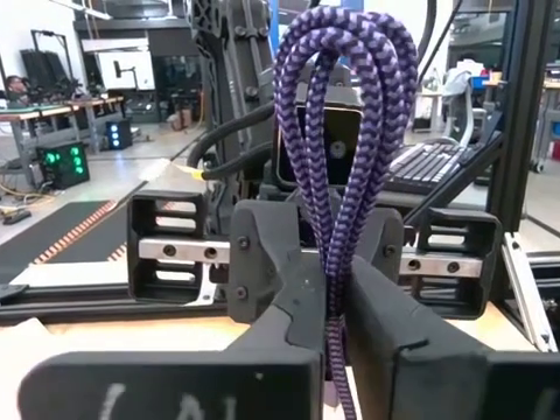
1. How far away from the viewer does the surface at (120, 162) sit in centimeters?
524.6 cm
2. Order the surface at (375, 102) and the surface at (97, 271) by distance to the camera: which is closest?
the surface at (375, 102)
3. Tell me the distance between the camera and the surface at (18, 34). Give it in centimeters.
465.2 cm
